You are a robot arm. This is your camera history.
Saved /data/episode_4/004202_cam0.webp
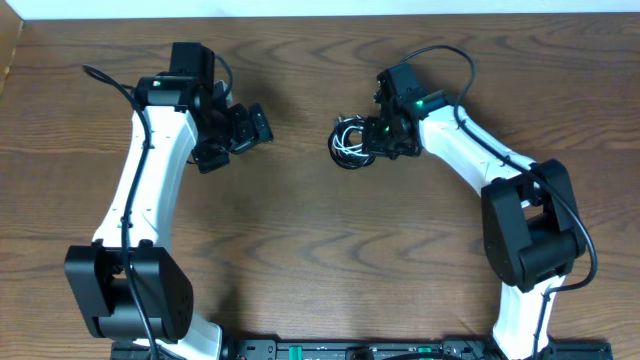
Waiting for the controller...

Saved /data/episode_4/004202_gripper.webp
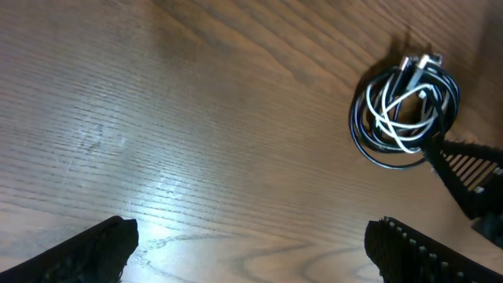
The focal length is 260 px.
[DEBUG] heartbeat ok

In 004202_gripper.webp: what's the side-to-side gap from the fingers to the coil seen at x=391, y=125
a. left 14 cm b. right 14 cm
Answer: b. right 14 cm
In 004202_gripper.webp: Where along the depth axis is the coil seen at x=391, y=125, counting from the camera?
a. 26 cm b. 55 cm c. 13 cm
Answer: a. 26 cm
